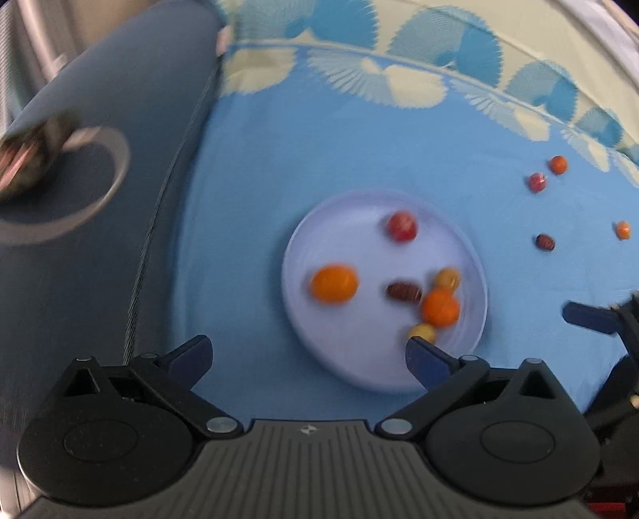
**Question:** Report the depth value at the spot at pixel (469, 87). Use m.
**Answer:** around 0.476 m

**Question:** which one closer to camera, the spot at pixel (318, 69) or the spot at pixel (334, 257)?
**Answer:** the spot at pixel (334, 257)

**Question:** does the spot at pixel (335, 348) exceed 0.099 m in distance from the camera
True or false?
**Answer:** true

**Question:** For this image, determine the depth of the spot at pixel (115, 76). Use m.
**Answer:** around 0.195 m

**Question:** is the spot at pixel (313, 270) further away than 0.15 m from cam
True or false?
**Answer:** true

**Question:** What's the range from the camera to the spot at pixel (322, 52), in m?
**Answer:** around 0.447 m

